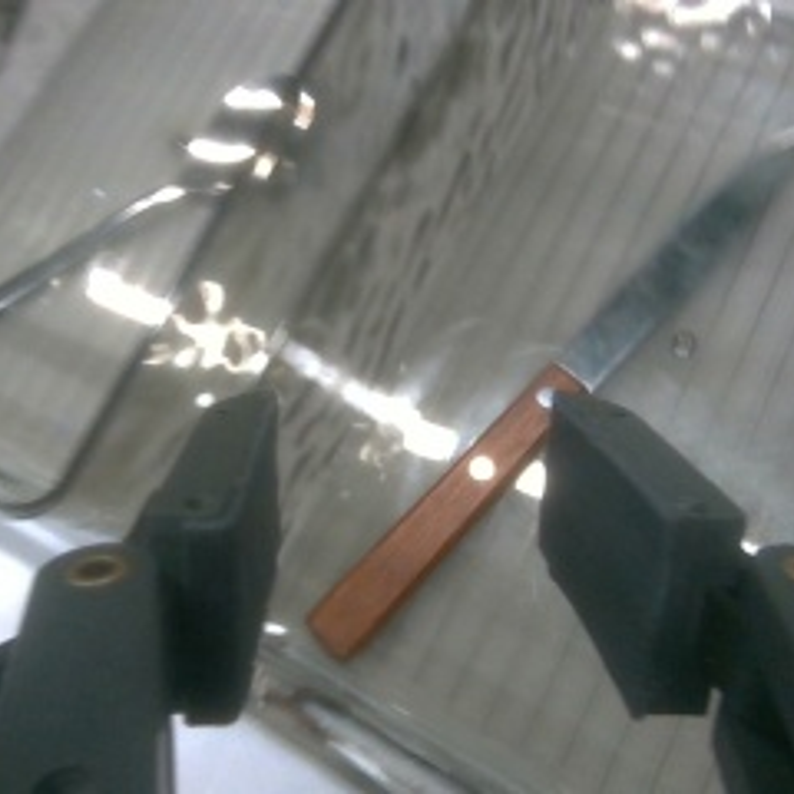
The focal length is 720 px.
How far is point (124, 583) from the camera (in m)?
0.067
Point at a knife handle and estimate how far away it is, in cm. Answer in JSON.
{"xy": [368, 593], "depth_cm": 19.5}
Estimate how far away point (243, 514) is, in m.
0.076
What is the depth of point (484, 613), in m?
0.193
